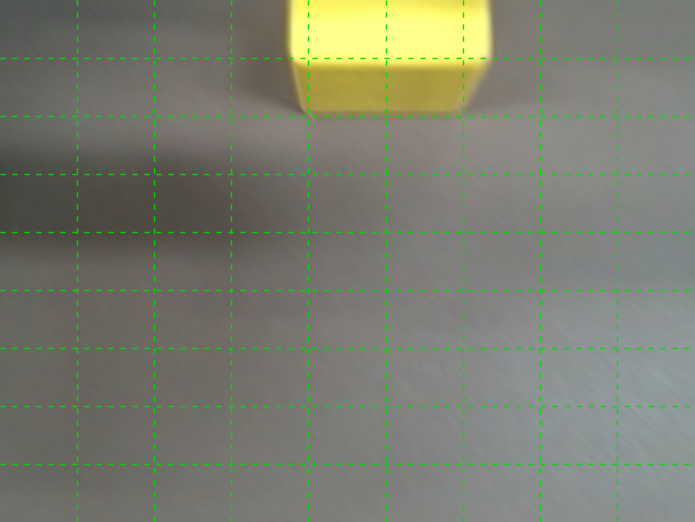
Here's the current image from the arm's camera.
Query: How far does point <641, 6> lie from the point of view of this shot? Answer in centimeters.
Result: ~23.2cm
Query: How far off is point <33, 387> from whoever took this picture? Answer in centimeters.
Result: ~22.5cm
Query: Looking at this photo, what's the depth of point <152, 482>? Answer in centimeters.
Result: ~22.4cm
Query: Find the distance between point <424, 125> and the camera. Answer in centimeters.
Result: ~23.0cm
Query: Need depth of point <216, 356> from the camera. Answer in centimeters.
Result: ~22.6cm
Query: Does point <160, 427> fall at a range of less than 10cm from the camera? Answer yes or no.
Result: no
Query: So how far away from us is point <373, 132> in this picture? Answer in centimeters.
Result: ~22.9cm
